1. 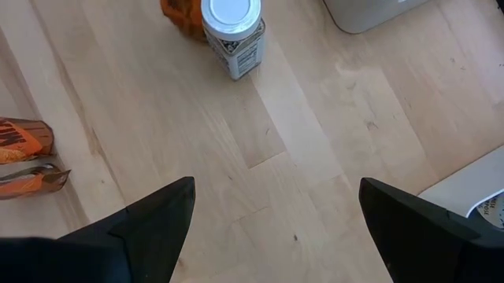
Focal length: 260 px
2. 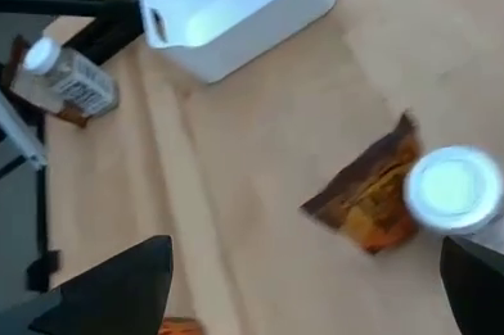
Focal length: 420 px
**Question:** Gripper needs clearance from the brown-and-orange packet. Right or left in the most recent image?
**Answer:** Left

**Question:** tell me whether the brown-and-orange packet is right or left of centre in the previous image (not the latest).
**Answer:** Left

